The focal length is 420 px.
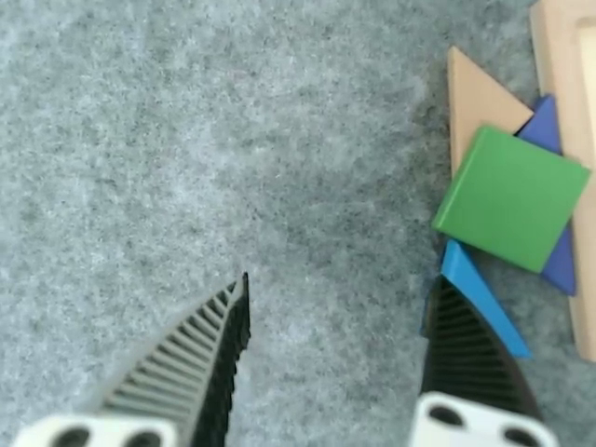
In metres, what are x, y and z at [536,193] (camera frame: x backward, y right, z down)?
(-0.128, 0.075, -0.008)

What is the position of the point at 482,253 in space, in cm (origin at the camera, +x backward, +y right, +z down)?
(-14.2, 6.5, 1.1)

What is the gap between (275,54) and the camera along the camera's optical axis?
0.145 meters

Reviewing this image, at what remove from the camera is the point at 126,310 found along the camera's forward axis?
15.8 centimetres

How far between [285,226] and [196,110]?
2.06 inches

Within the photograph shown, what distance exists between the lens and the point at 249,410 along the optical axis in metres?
0.156

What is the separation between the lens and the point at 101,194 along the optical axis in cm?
15.7

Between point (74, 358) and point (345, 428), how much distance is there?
10.5 cm

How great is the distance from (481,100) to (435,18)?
0.104 ft

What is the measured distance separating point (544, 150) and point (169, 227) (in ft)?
0.412

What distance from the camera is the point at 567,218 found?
129 millimetres

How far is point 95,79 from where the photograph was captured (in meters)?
0.156

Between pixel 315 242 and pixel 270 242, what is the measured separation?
1.6 cm

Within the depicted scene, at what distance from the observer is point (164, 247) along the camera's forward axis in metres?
0.155

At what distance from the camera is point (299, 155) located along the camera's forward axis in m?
0.148

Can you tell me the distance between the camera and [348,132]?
0.146m

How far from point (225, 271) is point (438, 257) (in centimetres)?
7.5

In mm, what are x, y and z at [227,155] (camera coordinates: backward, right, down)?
(-151, -21, -23)
